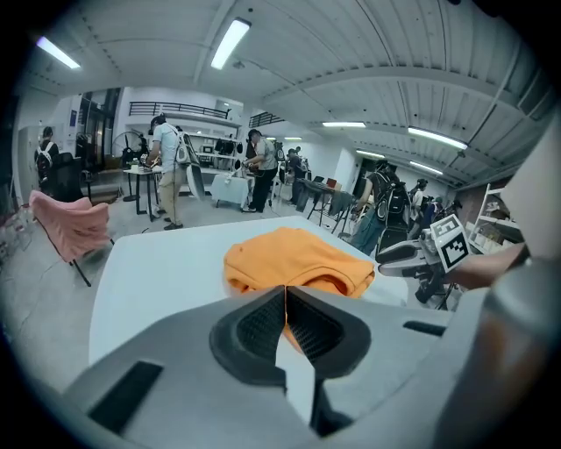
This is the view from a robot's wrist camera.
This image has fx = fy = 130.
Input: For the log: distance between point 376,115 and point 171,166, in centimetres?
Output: 414.4
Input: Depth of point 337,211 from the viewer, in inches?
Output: 52.3
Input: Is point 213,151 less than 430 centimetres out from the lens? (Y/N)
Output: Y
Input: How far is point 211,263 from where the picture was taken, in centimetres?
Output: 29.8
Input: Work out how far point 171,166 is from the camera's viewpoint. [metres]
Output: 1.256
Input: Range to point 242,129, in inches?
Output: 121.6
